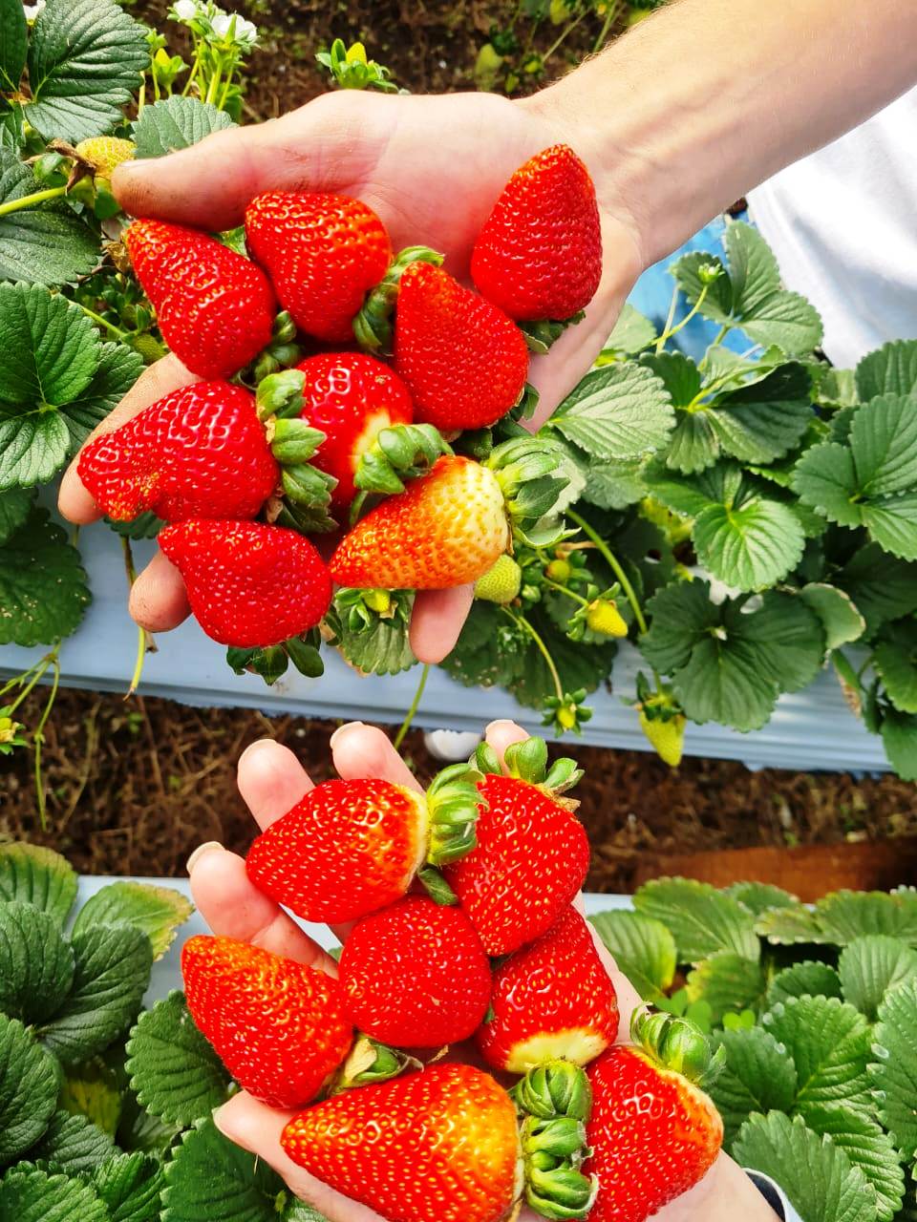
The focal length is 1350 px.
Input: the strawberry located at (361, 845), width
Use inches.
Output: 1.4
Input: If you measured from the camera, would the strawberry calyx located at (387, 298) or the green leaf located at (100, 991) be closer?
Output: strawberry calyx
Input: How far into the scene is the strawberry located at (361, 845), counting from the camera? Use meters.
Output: 0.362
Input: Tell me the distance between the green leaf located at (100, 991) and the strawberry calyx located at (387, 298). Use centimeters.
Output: 23.8
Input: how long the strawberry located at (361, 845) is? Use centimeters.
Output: 6.5
